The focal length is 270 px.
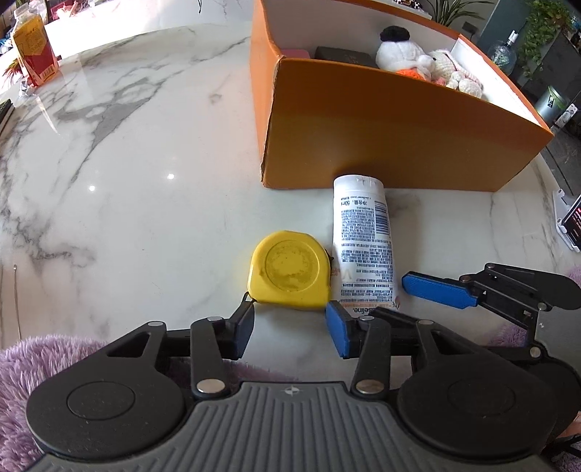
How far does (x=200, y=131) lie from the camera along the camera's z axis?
236mm

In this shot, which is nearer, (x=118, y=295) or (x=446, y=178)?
(x=118, y=295)

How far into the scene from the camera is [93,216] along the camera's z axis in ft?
0.61

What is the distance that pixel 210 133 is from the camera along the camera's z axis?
23.6cm

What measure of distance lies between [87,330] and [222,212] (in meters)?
0.14

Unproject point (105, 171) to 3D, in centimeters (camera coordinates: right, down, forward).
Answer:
(-17.5, -6.7, 20.5)

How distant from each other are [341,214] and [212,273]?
100 millimetres

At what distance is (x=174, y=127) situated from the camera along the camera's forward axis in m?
0.23

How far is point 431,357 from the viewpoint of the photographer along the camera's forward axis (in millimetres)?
68

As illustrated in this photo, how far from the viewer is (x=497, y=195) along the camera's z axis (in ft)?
0.89

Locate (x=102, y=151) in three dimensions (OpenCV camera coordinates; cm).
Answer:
(-19.0, -9.2, 21.4)

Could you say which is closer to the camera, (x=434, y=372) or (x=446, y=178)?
(x=434, y=372)

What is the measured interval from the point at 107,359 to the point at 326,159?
176 mm

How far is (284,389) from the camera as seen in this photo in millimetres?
60

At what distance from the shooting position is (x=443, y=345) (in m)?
0.08

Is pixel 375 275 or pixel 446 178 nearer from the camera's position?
pixel 375 275

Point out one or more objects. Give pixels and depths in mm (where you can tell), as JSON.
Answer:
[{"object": "orange juice bottle", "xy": [33, 53]}, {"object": "orange box", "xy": [392, 134], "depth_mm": 168}, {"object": "yellow tape measure", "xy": [289, 271], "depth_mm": 171}, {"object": "dark flat case", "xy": [343, 56], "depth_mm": 275}, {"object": "white marble desk", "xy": [120, 174], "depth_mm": 205}, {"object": "white tube", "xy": [365, 243], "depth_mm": 183}]
